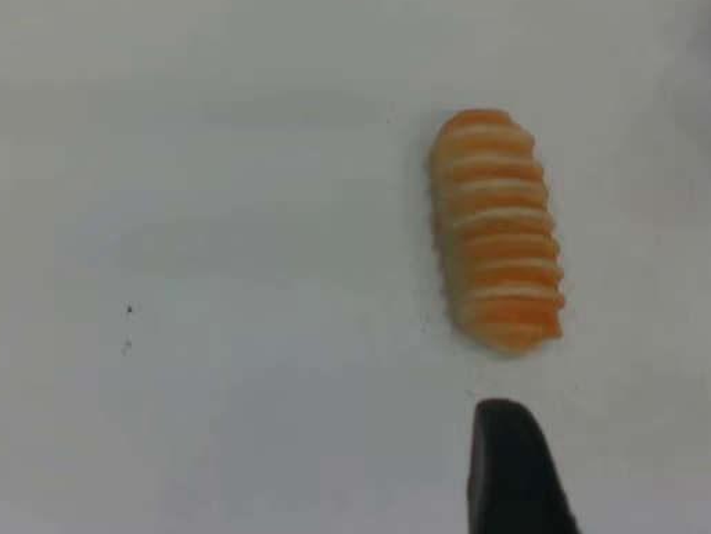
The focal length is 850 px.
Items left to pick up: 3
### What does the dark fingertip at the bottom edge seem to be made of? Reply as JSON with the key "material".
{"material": "plastic or rubber"}

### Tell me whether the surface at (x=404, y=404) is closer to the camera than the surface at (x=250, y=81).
Yes.

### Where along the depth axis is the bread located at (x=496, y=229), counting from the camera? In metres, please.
Close to 0.467 m.

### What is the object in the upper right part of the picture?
It looks like a ridged, orange-brown piece of food, such as a small bread or puff.

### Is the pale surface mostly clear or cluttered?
The pale surface is mostly clear, with just a few small dark specks on it.

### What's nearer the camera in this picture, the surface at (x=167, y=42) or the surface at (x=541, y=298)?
The surface at (x=541, y=298) is closest.

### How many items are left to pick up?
3 items

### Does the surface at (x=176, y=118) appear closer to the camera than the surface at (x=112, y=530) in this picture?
No.

